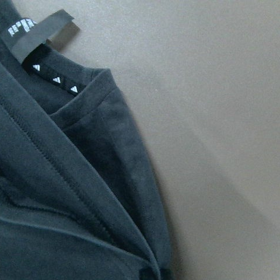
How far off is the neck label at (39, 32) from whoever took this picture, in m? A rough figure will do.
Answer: 0.22 m
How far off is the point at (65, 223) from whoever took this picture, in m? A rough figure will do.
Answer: 0.19 m
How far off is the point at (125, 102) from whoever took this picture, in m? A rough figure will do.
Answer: 0.21 m
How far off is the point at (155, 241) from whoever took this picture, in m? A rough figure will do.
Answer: 0.19 m
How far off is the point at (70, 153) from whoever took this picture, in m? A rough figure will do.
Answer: 0.19 m
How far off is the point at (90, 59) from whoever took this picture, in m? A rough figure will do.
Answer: 0.22 m
